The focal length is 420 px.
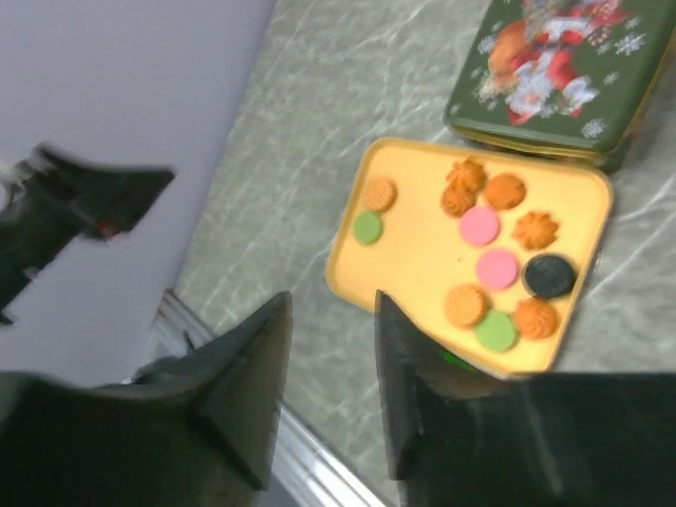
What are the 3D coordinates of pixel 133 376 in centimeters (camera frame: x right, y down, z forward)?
(-45.1, 26.7, 87.6)

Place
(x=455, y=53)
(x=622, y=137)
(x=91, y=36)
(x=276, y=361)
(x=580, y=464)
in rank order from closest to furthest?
(x=580, y=464), (x=276, y=361), (x=622, y=137), (x=455, y=53), (x=91, y=36)

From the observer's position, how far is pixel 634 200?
380 millimetres

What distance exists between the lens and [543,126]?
375mm

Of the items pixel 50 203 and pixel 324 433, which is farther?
pixel 324 433

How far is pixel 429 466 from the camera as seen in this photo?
0.201 feet

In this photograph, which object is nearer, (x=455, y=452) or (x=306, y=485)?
(x=455, y=452)

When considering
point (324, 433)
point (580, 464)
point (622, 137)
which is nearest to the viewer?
point (580, 464)

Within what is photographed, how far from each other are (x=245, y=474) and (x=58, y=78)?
73.7cm

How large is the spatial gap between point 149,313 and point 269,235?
14.30 inches

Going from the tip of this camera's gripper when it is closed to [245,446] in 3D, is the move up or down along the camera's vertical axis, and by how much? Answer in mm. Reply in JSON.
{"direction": "down", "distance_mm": 23}

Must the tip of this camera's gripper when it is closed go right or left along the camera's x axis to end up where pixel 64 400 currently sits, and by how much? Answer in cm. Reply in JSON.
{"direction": "left", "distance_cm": 2.1}

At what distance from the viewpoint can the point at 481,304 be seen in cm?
43.4

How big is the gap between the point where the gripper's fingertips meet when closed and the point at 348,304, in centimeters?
42.3

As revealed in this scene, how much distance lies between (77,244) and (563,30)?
0.772m

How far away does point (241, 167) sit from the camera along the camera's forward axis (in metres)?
0.775

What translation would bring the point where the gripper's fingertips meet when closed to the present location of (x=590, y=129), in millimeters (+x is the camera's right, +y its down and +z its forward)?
(214, -122, 200)

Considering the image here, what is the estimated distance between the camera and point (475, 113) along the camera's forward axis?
0.421 meters

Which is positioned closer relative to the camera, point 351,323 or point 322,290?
point 351,323

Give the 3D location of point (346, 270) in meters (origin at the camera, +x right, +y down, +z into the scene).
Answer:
(0.002, 0.027, 0.573)

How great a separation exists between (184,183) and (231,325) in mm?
301

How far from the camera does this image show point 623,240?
1.248ft

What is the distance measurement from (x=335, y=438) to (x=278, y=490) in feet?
0.439

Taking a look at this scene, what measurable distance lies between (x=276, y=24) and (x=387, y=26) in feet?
0.910

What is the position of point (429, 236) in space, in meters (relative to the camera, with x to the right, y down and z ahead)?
(0.101, -0.018, 0.504)

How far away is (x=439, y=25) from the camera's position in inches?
21.50

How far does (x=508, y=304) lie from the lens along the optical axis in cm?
43.1
